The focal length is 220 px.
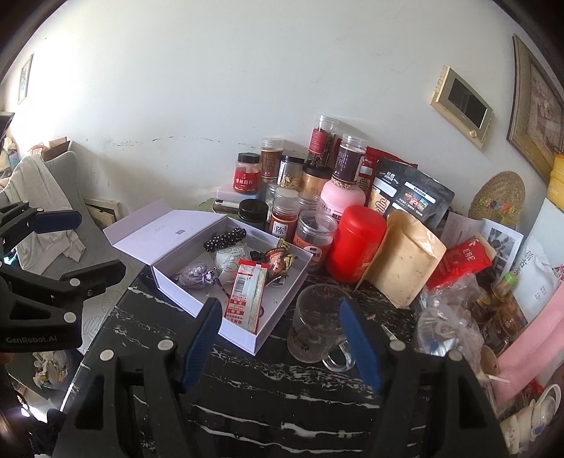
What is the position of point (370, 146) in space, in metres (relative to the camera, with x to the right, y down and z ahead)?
(0.247, -0.262, 0.506)

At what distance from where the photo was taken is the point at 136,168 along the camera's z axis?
2.112 feet

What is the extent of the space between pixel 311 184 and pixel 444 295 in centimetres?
40.4

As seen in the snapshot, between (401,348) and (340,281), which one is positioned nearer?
(401,348)

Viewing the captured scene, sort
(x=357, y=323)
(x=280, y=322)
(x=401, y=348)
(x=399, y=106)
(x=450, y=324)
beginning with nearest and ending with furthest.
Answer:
(x=401, y=348)
(x=357, y=323)
(x=450, y=324)
(x=280, y=322)
(x=399, y=106)

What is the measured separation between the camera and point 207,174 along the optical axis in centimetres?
63.1

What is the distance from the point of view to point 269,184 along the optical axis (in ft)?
1.862

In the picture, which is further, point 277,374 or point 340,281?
point 340,281

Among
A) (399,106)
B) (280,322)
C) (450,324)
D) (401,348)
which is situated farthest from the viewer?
(399,106)

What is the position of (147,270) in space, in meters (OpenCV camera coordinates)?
(-0.278, 0.058, 0.394)

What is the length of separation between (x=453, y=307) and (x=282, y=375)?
293 mm

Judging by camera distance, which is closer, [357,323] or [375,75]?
[357,323]

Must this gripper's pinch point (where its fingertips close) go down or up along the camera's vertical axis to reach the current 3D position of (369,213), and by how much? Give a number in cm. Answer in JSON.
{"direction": "up", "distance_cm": 9.8}

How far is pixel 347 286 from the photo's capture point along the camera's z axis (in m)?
0.458

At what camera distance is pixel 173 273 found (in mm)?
392

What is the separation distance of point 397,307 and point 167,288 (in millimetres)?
475

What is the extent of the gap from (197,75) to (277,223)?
50.1 cm

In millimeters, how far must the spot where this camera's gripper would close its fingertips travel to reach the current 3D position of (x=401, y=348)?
77

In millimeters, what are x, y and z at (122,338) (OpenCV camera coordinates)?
(-262, 159, 266)

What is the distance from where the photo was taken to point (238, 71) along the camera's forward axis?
44.4 centimetres

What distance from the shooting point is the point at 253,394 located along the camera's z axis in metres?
0.252

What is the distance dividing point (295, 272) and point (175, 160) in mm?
525

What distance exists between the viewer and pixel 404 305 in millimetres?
401

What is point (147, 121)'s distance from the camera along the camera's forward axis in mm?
542

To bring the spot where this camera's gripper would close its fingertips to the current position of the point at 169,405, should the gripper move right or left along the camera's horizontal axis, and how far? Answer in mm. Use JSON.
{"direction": "left", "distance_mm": 33}

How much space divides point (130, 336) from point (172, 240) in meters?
0.210

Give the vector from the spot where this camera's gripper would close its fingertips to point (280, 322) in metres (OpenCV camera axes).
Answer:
(0.002, 0.102, 0.234)
